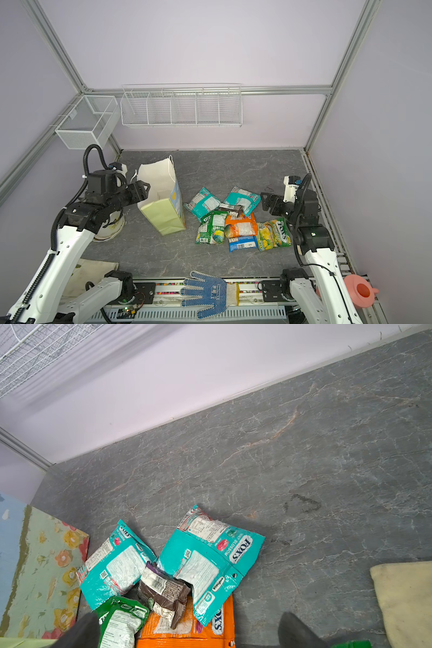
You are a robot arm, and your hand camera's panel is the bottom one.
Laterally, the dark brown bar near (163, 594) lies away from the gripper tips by 3.2 centimeters left.
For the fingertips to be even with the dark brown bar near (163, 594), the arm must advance 15.6 centimeters.
